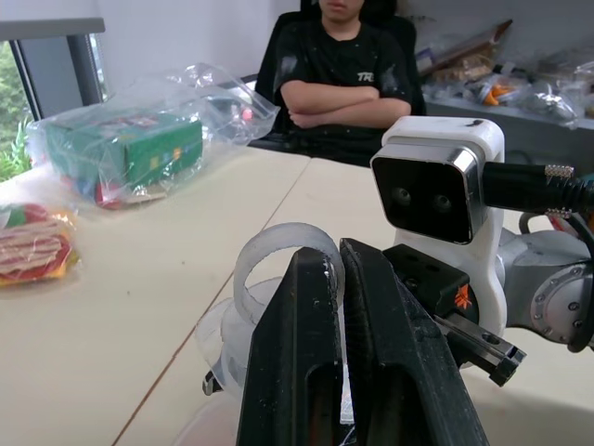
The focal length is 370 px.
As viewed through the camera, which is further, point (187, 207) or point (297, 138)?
point (297, 138)

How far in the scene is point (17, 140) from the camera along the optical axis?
2.762 ft

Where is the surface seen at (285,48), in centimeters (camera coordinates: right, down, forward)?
(-3.4, -50.7, 104.7)

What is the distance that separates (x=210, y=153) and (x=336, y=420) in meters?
0.559

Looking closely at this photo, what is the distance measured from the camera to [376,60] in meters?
1.039

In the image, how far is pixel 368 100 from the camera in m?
1.030

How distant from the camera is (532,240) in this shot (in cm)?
22.3

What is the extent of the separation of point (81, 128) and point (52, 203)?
10.4 centimetres

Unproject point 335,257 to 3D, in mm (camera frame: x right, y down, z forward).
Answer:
(9, 8, 90)

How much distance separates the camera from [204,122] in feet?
1.862

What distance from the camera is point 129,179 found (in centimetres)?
45.4

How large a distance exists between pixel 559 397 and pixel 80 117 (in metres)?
0.591

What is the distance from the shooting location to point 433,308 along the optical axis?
0.137 meters

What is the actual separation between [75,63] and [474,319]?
0.910 m

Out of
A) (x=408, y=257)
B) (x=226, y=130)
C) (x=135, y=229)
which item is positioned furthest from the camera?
(x=226, y=130)

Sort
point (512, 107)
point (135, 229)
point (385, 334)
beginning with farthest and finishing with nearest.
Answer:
point (512, 107) > point (135, 229) > point (385, 334)

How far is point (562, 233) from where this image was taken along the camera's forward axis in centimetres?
22.5

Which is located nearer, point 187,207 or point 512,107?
point 187,207

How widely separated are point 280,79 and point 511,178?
1023mm

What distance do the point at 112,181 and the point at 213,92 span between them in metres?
0.245

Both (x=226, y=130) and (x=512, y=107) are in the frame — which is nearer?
(x=226, y=130)

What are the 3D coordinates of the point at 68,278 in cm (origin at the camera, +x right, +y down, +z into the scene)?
(-22.5, 5.3, 35.7)

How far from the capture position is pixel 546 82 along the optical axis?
4.263ft
